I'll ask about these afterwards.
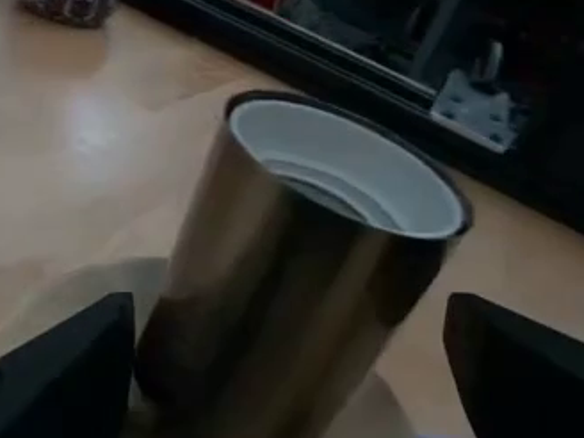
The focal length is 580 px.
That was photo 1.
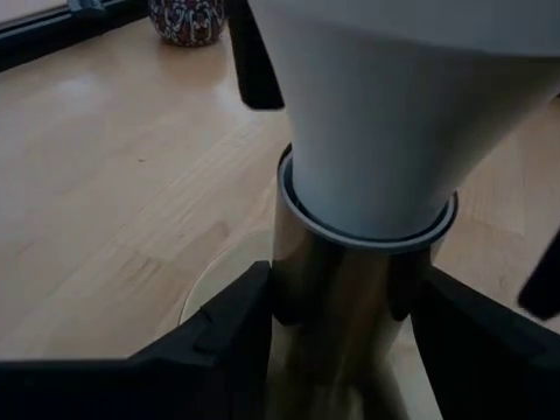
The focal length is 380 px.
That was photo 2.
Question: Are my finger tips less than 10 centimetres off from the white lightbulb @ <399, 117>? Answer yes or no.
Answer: Yes.

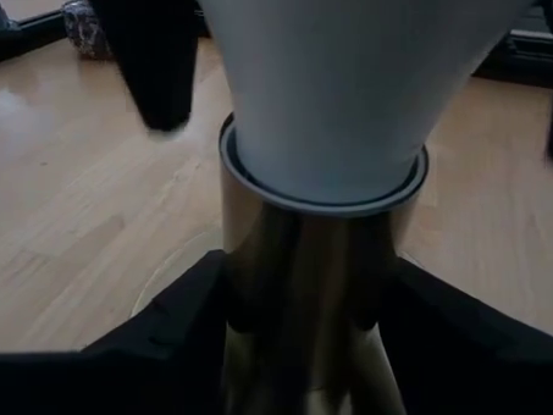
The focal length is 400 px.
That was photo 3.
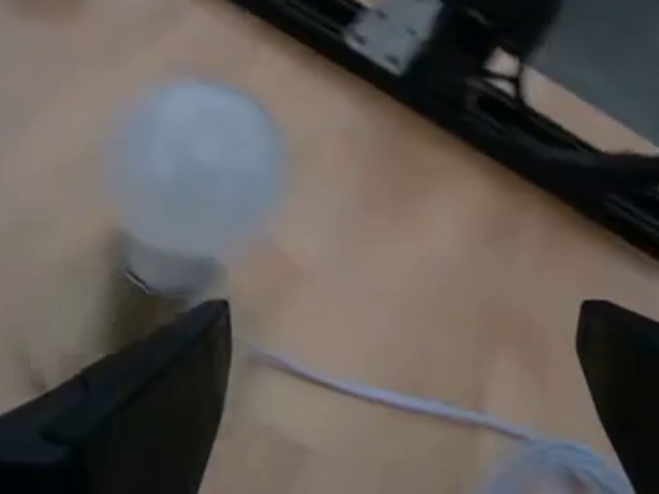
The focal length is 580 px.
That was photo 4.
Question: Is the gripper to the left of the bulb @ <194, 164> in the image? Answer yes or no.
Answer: No.

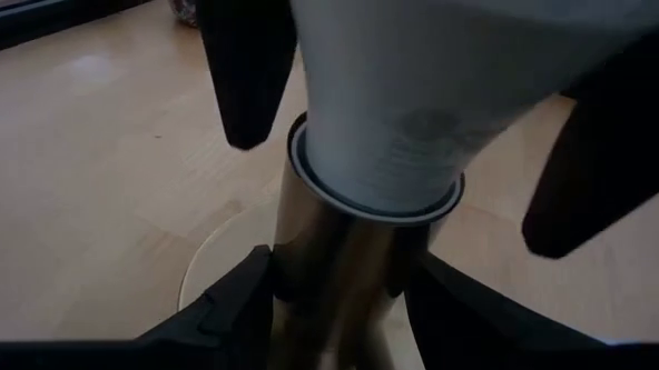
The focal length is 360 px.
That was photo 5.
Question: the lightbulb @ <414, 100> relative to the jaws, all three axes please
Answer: 0.5 centimetres right, 5.2 centimetres up and 4.6 centimetres back.

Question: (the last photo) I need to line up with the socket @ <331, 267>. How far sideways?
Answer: 0.5 centimetres left.

